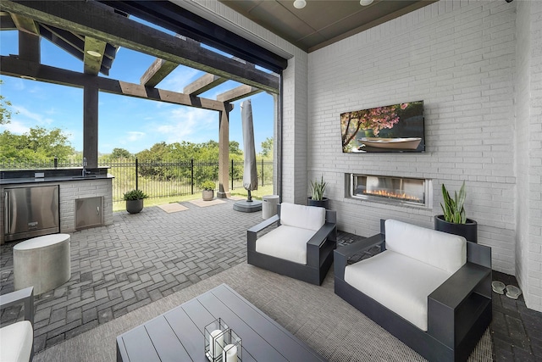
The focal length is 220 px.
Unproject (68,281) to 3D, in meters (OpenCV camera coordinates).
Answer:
(-2.42, 1.19, 2.58)

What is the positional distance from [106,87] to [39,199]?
10.1 ft

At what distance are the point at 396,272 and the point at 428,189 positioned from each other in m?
2.09

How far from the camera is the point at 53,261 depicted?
2.43 m

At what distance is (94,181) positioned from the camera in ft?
14.8

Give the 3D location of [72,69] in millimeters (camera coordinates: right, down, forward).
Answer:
(-4558, -2565, 4980)

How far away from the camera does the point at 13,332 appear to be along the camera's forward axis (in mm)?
1215

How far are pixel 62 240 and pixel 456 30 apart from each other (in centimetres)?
574

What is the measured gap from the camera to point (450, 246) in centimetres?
194

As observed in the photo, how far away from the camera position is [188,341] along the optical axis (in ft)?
4.22

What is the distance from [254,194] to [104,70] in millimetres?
6231

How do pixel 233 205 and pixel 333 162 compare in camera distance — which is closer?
pixel 333 162

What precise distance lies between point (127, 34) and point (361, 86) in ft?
12.8

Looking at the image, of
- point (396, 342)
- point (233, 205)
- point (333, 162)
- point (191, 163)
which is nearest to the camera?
point (396, 342)

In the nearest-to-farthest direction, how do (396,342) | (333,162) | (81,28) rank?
(396,342) < (81,28) < (333,162)

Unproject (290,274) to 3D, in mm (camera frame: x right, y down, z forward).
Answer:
(240, 1122, 2613)

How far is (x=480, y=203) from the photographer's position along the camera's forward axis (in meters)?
2.91

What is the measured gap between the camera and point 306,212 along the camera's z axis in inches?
124

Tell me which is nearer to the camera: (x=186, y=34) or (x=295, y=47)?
(x=186, y=34)

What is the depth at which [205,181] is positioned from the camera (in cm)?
905

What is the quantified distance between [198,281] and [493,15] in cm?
495

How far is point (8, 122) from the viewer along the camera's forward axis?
4648 millimetres

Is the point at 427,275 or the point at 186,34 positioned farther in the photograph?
the point at 186,34
